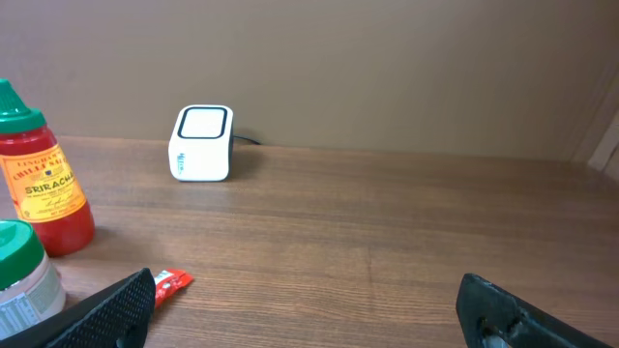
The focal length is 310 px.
- Which would a tape measure from the camera show a smaller reading for, the white scanner or the barcode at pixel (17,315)?
- The barcode.
- If the two were slid sideways, each keeping its distance from the camera, until they overlapped in the picture, which of the red sauce bottle at pixel (50,202) or the white scanner would be on top?
- The red sauce bottle.
- A hand reaching in from which edge of the photo is less likely to knock the barcode, left or right?
- Right.
- If the barcode were spun around to face directly toward the thin red packet at pixel (172,279), which side of the picture would it be facing, right or left?
- Right.
- If a visual-servo error is the white scanner's pixel position minus the red sauce bottle at pixel (50,202)'s, does the x part of that error point left or right?
- Right.
- If this photo were mirrored left to right, would the thin red packet at pixel (172,279) end up on the right half?
- Yes.
